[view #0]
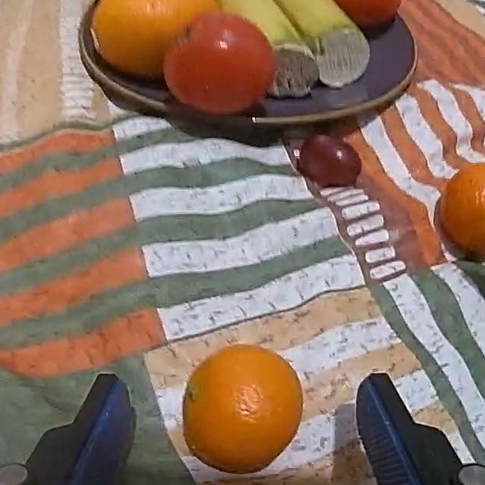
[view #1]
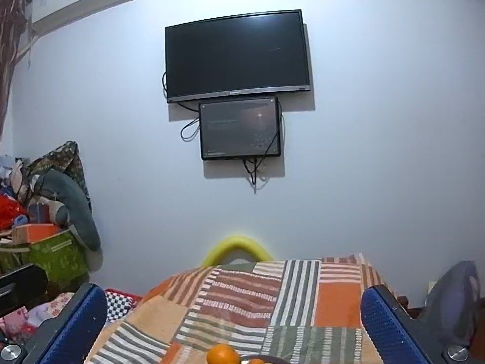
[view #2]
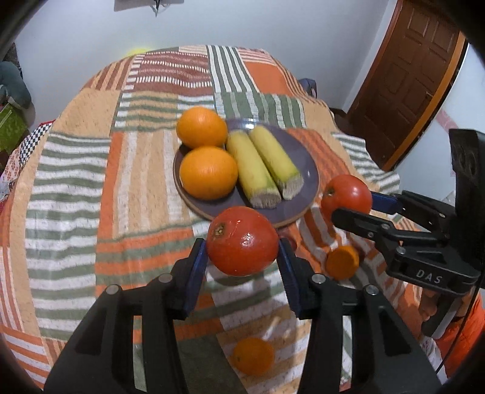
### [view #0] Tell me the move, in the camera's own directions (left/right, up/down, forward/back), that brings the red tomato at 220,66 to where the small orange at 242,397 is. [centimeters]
right 0.9 cm, down 10.9 cm, back 5.6 cm

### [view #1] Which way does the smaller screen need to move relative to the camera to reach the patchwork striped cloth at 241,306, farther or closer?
closer

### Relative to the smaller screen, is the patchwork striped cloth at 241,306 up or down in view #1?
down

